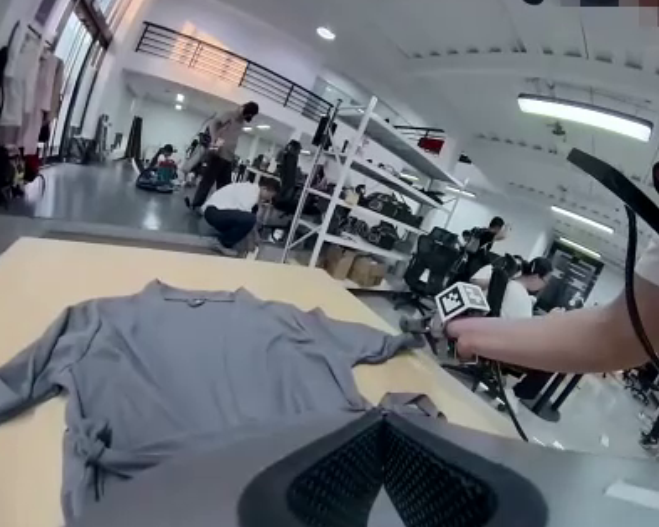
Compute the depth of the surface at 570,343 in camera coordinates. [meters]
0.25
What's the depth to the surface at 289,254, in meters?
3.07
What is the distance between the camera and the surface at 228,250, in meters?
2.56
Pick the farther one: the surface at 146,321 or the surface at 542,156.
surface at 542,156
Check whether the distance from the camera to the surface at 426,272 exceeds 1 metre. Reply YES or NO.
YES.
